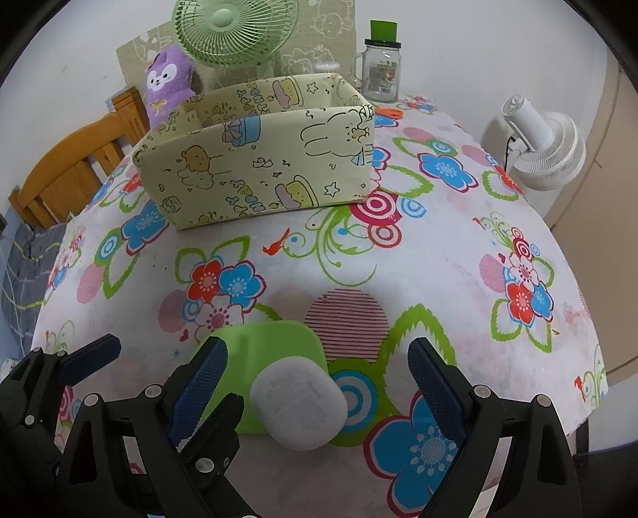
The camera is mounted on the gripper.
The camera's distance to the spot at (422, 281) comes out to 18 centimeters.
The distance from the camera to the white case at (299, 403) is 11 centimeters.
The depth of the spot at (116, 285) is 19 centimeters.
Between the spot at (507, 296) and the white case at (299, 403), the distance is 18 centimeters.
The depth gap between the spot at (414, 403) and the farther spot at (473, 147) is 17 centimeters.
The estimated depth of the spot at (316, 367) from the camera is 12 centimeters.
The spot at (216, 136) has a depth from the camera of 14 centimeters.
The range from the camera to the spot at (507, 296) is 16 centimeters.
